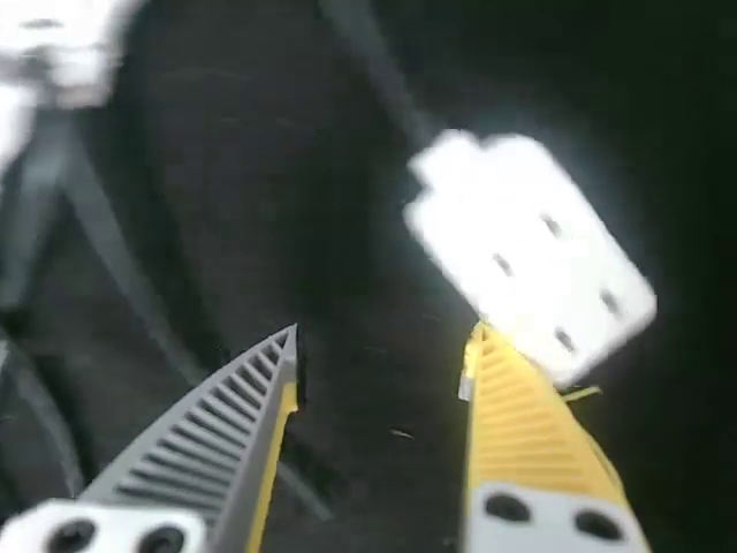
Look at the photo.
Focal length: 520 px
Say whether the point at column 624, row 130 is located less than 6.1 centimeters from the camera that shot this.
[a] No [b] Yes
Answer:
a
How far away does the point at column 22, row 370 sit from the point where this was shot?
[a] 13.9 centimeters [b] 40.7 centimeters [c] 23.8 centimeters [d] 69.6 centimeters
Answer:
a
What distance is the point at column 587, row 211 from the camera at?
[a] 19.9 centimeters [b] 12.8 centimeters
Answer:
b
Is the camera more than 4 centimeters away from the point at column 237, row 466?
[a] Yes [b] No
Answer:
a
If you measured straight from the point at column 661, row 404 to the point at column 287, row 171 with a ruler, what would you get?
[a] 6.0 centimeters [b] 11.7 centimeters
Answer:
b
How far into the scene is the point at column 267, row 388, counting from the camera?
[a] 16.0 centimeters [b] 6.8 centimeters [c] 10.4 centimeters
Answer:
c
